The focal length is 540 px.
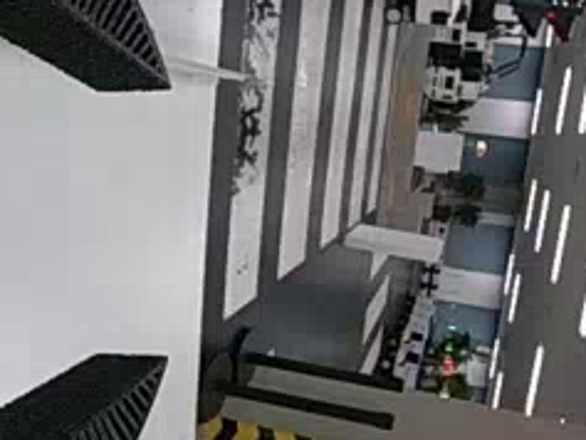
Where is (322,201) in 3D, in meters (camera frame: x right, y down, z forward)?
(0.239, -0.141, 4.111)

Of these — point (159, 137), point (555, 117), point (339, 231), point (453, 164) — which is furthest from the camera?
point (555, 117)

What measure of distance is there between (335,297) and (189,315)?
14.547 ft

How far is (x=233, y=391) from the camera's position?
2.545 meters

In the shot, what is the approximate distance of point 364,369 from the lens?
25.531ft

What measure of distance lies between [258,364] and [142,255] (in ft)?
8.176

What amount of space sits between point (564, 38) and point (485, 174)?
27.124 feet

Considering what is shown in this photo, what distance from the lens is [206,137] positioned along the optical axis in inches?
26.11

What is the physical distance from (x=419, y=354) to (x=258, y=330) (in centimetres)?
716.8

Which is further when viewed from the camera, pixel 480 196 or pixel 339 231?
pixel 480 196

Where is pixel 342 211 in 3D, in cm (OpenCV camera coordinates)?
(45.4, -7.6, 478.5)

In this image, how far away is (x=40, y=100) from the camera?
419 millimetres

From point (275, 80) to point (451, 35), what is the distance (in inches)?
263.63

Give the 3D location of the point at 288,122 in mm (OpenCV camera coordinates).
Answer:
(-18, -559, 3101)

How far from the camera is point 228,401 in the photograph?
2.763m

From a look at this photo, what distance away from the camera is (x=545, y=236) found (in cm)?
930.5

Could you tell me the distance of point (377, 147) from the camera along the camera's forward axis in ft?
19.292

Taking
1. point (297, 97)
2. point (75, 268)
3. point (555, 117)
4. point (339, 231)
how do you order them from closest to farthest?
1. point (75, 268)
2. point (297, 97)
3. point (339, 231)
4. point (555, 117)

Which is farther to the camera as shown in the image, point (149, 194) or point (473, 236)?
point (473, 236)

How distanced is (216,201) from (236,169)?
0.228m

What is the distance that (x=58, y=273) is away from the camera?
18.26 inches

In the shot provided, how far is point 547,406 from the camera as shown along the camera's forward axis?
23.327 feet

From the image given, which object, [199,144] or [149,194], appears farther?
[199,144]
